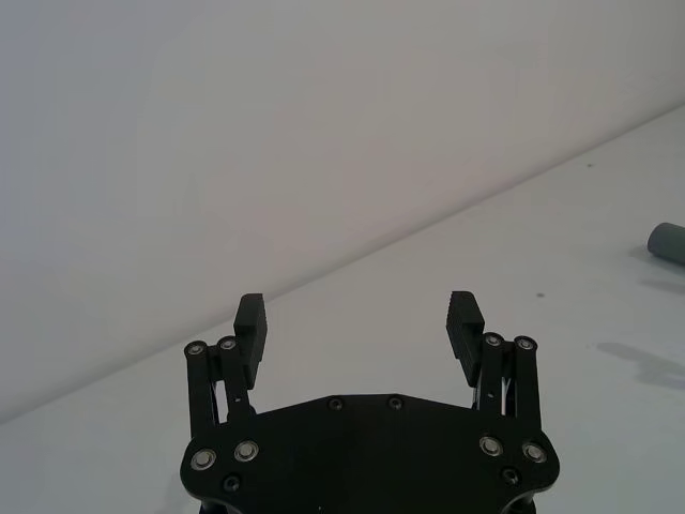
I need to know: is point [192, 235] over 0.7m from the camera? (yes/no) No
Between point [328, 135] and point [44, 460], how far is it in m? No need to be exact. Roughly 0.39m in a straight line.
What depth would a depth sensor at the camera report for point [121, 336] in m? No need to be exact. The camera is 0.43m from point [121, 336].
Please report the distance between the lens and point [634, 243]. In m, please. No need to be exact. Somewhere near 0.42m.
